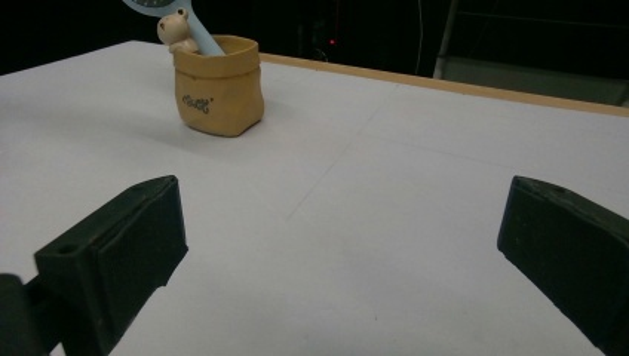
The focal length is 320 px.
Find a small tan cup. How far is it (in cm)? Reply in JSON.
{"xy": [217, 79], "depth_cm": 27.3}
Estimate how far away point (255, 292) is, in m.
0.171
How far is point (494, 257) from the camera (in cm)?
18.8
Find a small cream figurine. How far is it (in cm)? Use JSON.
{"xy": [174, 28], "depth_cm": 26.7}
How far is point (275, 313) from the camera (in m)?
0.162
